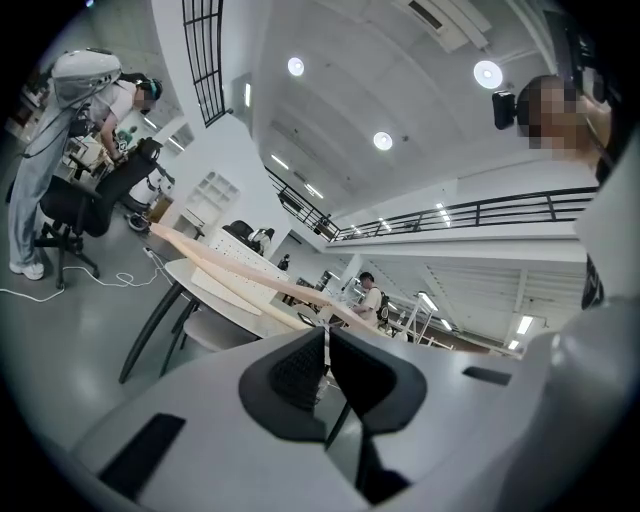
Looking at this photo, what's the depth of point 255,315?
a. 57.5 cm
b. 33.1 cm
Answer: a
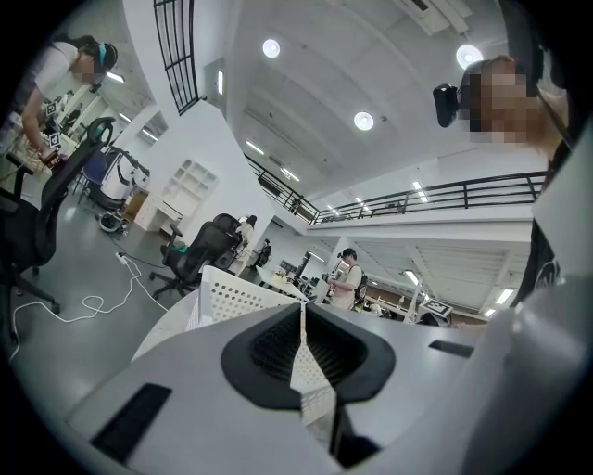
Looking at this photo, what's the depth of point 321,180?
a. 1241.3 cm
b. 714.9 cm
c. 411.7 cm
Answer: b
